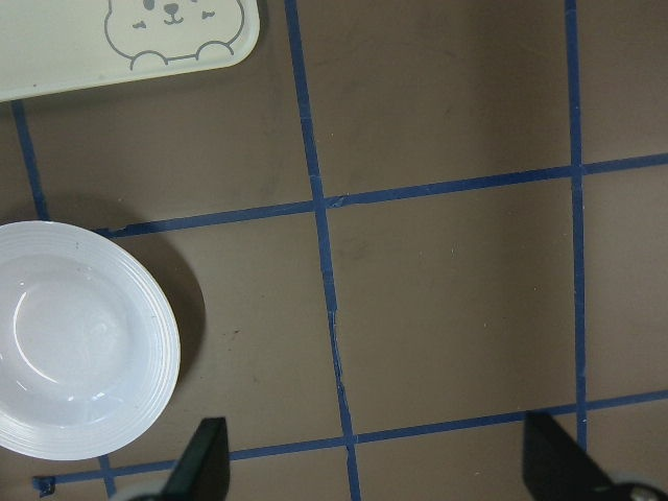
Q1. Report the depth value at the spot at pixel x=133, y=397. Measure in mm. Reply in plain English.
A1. Somewhere near 448 mm.

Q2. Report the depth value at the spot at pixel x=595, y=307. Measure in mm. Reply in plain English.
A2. That's 468 mm.

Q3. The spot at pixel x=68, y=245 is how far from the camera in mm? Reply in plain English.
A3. The camera is 407 mm from the spot at pixel x=68, y=245.

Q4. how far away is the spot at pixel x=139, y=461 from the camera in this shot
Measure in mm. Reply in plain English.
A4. The spot at pixel x=139, y=461 sits about 483 mm away.

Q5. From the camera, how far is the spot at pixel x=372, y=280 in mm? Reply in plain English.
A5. It's about 455 mm away.

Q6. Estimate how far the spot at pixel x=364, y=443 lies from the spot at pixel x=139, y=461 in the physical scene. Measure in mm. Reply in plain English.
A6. About 226 mm apart.

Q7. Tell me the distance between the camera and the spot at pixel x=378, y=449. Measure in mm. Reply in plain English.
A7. 490 mm from the camera.

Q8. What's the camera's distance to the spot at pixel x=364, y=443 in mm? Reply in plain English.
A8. About 488 mm.

